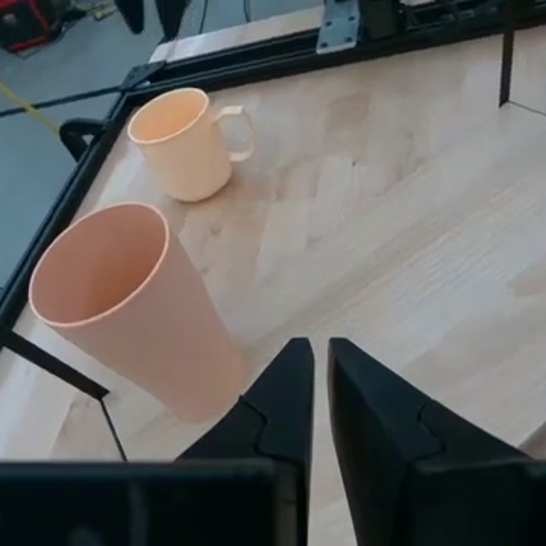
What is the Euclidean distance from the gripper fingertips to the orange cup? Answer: about 5.3 inches
